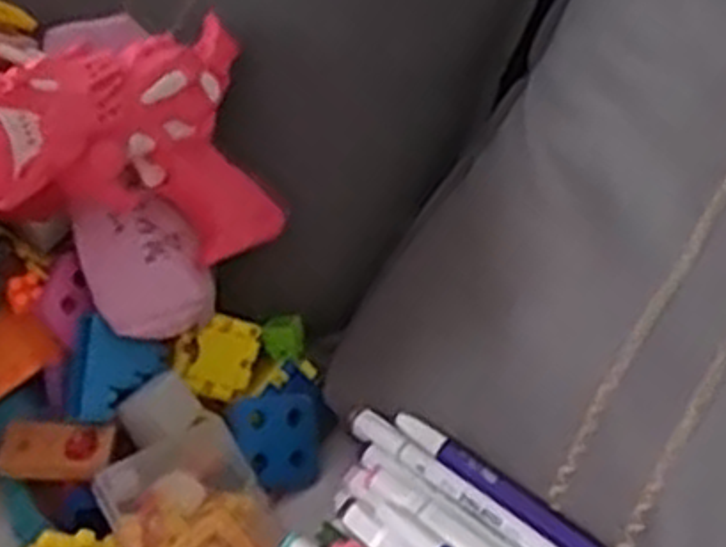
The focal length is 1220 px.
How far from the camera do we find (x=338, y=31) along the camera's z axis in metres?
0.775

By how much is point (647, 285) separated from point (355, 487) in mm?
181

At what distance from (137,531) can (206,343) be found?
0.117 m

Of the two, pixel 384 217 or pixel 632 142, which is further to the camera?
pixel 384 217

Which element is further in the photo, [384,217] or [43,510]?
[384,217]

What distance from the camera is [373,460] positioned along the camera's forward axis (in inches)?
25.65

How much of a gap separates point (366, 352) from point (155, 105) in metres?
0.184

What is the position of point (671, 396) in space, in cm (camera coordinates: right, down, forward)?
(14.9, 5.9, 59.8)

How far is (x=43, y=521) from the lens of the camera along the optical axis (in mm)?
680

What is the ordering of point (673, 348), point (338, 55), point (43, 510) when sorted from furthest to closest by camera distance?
point (338, 55), point (43, 510), point (673, 348)

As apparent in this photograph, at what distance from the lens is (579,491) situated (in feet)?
2.006

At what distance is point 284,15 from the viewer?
76.5cm

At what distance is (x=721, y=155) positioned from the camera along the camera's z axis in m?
0.623

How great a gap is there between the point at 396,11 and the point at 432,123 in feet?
0.251

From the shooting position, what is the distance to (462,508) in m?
0.624

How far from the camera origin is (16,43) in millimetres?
703

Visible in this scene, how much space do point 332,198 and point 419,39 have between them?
0.118 metres

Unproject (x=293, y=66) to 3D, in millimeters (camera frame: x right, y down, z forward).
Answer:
(-44, -131, 765)

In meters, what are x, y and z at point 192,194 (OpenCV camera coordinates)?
(-0.097, -0.045, 0.695)

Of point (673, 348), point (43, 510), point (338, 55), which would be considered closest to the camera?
point (673, 348)

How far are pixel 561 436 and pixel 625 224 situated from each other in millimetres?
113

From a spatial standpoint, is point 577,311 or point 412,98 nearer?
point 577,311

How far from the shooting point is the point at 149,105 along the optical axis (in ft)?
2.193
